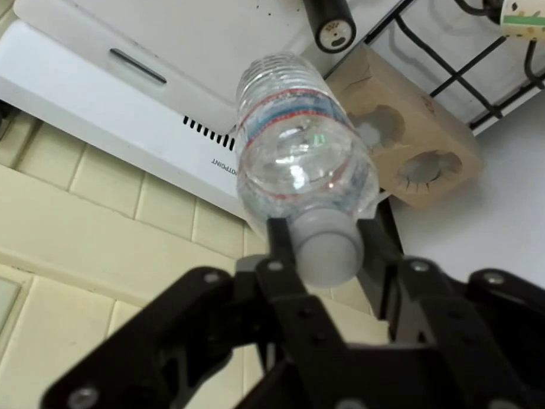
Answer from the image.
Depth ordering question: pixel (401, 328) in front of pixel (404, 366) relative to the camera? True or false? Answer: False
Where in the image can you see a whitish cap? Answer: (329, 254)
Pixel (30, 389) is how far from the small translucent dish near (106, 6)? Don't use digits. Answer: Not in frame
